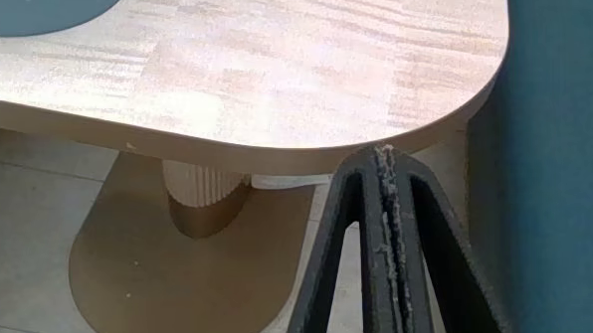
[request] Is the point at [520, 298] less than 27 centimetres away from where the picture was taken? Answer in JSON.
[reply] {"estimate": false}
[request] Is the point at [82, 313] less than 70 centimetres away from where the picture was taken? Answer in JSON.
[reply] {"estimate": false}
[request] Is the point at [69, 159] less than 71 centimetres away from where the picture was taken? Answer in JSON.
[reply] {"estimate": false}
[request] Is the point at [555, 79] less than 40 centimetres away from where the picture was taken? Answer in JSON.
[reply] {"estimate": false}
[request] Is the point at [16, 156] less than 190 centimetres away from where the picture was taken? Answer in JSON.
[reply] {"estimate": true}
